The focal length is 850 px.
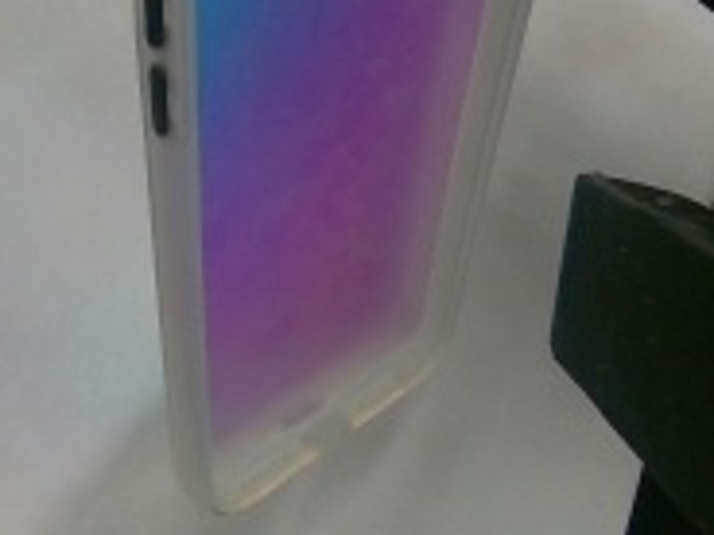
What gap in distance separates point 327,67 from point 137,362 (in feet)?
0.394

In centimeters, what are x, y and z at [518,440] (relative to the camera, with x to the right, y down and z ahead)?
(4.7, 5.2, 27.8)

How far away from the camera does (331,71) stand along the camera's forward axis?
5.17 inches

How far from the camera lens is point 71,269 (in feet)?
0.736

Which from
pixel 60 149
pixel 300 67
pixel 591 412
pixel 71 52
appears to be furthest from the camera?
pixel 591 412

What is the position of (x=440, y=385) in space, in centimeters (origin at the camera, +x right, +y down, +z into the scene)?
(2.4, 3.6, 27.2)

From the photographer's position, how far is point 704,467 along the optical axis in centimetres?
8.6

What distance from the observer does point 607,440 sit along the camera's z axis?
296mm

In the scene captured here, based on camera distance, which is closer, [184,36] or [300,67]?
[184,36]

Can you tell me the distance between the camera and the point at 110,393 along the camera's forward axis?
8.40 inches

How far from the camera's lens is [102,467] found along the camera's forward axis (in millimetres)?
204

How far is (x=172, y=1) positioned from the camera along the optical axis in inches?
3.90

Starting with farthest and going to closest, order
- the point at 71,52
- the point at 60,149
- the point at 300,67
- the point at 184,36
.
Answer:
the point at 71,52 > the point at 60,149 > the point at 300,67 > the point at 184,36

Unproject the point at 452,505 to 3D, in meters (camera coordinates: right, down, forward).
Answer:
(0.025, 0.067, 0.253)

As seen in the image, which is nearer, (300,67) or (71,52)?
(300,67)

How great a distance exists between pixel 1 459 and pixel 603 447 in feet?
0.626

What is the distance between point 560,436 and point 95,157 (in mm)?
170

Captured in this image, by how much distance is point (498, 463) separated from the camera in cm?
26.9

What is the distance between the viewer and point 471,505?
0.841 feet

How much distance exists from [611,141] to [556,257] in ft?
0.272

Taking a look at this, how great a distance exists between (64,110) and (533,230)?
0.178m

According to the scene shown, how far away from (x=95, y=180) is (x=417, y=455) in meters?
0.124

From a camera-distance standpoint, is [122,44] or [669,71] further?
[669,71]
